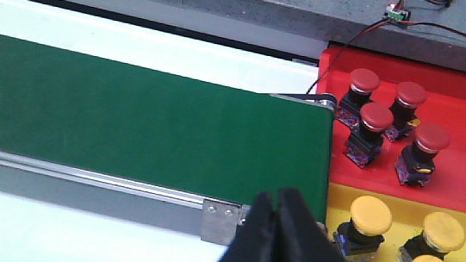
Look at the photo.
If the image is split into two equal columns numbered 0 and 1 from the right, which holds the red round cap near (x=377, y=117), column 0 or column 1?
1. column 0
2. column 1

1.

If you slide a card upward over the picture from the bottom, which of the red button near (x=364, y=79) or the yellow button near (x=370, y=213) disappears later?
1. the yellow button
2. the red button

2.

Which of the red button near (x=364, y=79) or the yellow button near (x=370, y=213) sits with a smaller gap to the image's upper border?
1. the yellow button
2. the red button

2.

